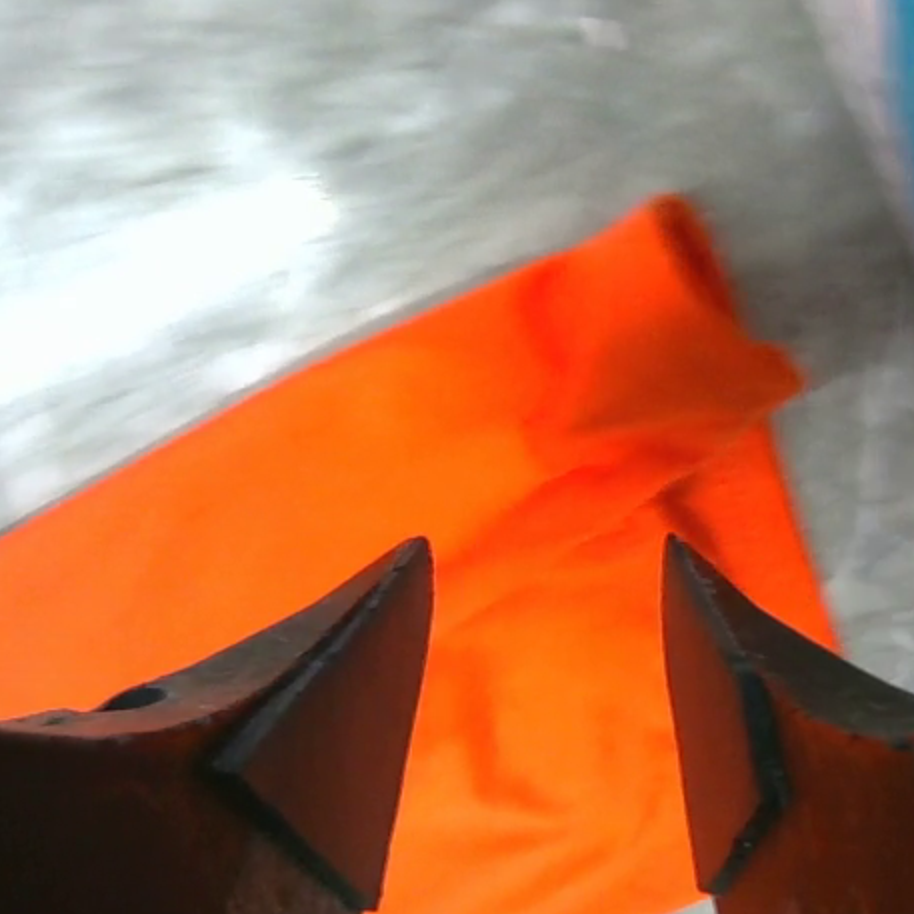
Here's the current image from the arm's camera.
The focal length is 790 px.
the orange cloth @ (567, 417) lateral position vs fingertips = 0.4 cm right
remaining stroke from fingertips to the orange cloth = 6.0 cm
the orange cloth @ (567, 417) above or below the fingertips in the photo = above
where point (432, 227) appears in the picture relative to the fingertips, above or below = above
